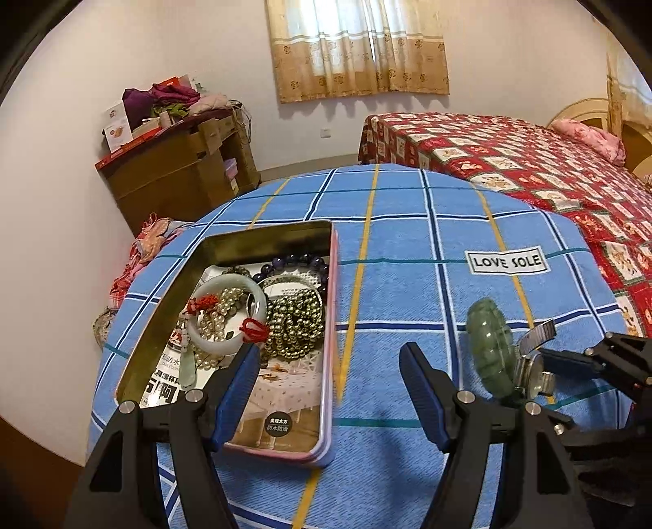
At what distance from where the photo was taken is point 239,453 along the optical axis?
9.7cm

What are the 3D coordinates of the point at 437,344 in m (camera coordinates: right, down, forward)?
(0.080, 0.047, 0.170)

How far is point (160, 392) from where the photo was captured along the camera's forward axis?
15.3 centimetres

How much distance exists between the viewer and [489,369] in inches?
4.98

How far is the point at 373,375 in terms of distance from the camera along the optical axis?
16.2cm

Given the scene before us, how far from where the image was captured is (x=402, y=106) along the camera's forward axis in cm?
177.4

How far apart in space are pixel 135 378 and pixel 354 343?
0.573 feet

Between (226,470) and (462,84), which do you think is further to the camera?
(462,84)

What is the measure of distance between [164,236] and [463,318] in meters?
1.231

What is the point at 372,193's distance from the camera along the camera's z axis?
0.341m

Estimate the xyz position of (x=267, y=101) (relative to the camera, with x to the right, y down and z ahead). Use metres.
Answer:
(-0.512, -1.494, 1.663)

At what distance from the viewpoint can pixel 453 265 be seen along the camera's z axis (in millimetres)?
224

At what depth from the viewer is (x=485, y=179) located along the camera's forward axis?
396 mm

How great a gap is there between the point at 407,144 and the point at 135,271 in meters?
1.206

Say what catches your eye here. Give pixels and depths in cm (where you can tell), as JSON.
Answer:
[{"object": "pink tin box", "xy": [329, 329], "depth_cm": 14.3}, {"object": "white bangle", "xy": [228, 318]}, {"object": "purple bead bracelet", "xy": [302, 261]}, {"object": "red patterned cover", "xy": [530, 163], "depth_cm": 42.9}, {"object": "green jade bangle", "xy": [489, 346]}, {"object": "silver watch", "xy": [534, 366], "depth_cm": 10.8}]

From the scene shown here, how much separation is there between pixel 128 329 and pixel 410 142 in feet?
2.748

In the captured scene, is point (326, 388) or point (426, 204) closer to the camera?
point (326, 388)

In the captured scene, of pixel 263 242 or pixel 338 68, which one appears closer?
pixel 263 242
